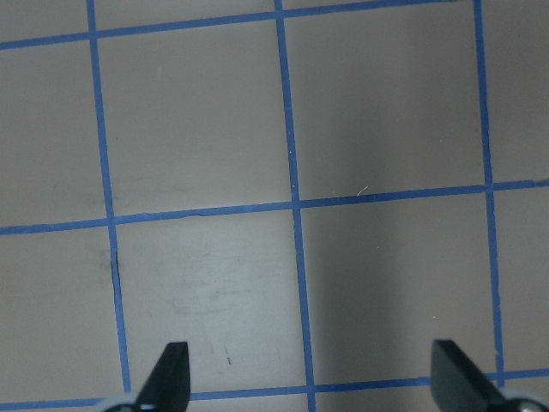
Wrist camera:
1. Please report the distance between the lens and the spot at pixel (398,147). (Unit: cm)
About 50.0cm.
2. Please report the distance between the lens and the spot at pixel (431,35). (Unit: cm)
About 49.3cm.
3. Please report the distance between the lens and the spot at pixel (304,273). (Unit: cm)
About 51.0cm.
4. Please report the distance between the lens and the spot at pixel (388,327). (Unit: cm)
About 50.7cm.
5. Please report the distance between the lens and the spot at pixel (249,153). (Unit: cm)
About 50.8cm.
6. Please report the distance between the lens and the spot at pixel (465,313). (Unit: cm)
About 50.2cm.
